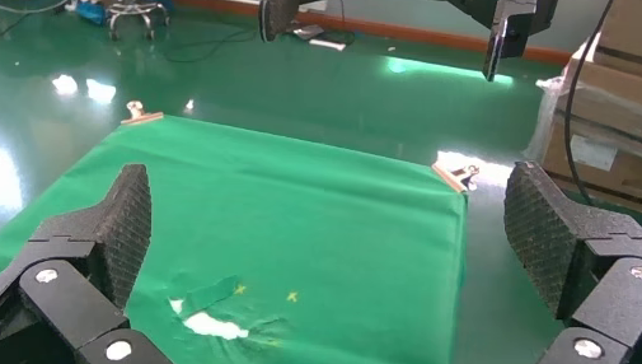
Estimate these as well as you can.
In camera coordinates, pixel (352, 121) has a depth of 8.3 feet.
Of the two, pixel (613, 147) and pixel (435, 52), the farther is pixel (435, 52).
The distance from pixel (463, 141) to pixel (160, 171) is 5.9 feet.
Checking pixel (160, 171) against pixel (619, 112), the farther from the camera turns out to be pixel (619, 112).
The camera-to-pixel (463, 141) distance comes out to 8.0 feet.
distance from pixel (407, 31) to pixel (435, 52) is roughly 0.8 feet
